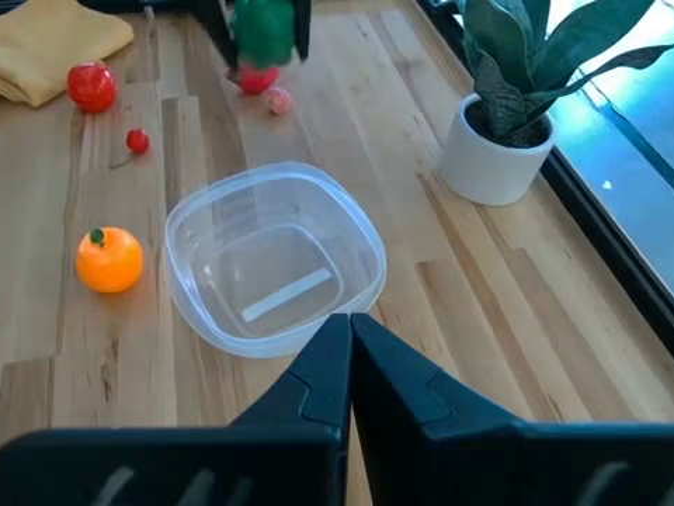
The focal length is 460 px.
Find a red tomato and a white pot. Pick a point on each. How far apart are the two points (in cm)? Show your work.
Red tomato: at (91, 79), depth ≈ 51.1 cm
White pot: at (490, 170), depth ≈ 45.1 cm
Offset across the image ≈ 44.1 cm
Depth offset = 51.1 − 45.1 = 6.0 cm
Straight-line distance = √(offset across the image² + depth offset²) = √(44.1² + 6.0²) = 44.5 cm
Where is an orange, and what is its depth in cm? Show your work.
Location: (110, 250)
Edges: (109, 228), (109, 293)
Apparent size = 293 − 228 = 65 px
Real size ≈ 5.4 cm
Depth = focal length × real size ÷ apparent size = 460 × 5.4 ÷ 65 = 38.2 cm
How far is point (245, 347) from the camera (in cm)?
37.1
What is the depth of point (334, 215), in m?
0.459
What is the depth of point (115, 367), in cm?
36.1
